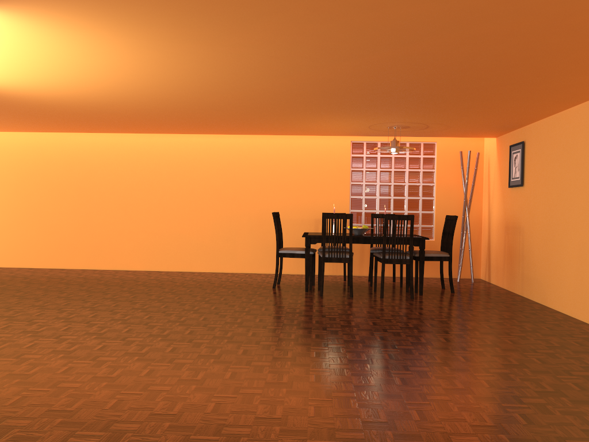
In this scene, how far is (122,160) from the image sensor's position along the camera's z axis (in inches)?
260

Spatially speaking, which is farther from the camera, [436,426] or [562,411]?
[562,411]

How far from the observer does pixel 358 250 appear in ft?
21.3

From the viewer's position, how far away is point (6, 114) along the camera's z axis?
5017 millimetres

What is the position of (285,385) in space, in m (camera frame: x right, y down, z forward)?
(-0.04, 0.77, 2.40)

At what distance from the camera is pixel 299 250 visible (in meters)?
5.31

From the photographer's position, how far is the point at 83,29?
2568 millimetres

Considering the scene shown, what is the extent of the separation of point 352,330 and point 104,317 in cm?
183

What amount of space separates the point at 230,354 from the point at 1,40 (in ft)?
6.98

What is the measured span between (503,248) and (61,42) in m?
4.80

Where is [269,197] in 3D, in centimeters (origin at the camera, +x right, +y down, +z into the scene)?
(-32, -31, 654)

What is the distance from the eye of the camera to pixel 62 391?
227cm

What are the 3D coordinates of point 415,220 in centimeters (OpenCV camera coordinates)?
(153, 0, 648)

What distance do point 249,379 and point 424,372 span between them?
906 millimetres

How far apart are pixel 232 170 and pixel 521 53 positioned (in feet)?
14.0

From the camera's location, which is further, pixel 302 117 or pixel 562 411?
pixel 302 117

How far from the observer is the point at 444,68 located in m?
3.15

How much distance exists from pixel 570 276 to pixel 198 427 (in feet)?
11.4

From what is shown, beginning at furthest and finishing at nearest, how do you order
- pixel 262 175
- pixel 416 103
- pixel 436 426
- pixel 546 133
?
pixel 262 175
pixel 546 133
pixel 416 103
pixel 436 426

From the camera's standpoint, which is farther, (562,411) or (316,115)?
(316,115)

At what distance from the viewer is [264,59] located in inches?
119

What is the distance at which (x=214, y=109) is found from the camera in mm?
4560

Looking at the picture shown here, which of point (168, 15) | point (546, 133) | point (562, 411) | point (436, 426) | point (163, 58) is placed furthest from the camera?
point (546, 133)
